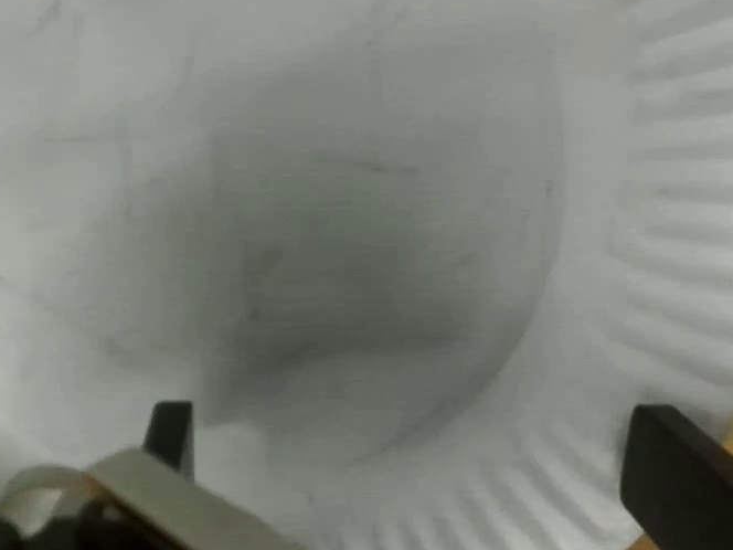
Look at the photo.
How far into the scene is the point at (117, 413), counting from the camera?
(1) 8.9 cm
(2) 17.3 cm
2
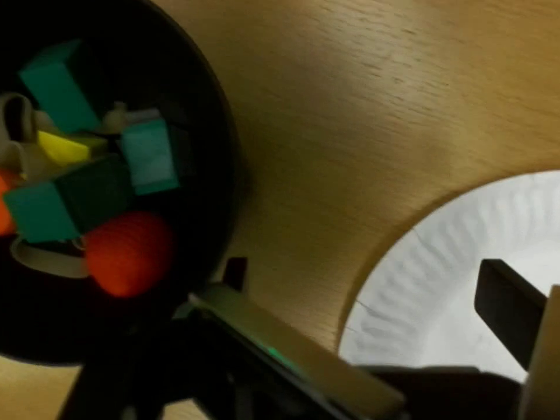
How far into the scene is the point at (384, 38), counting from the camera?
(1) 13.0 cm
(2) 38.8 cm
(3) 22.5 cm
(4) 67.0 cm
3
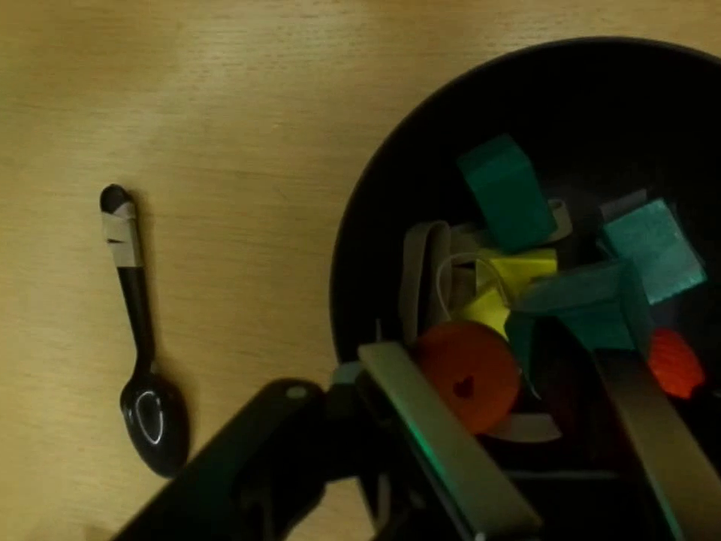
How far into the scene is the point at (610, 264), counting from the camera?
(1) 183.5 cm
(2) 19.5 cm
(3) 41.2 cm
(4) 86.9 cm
2
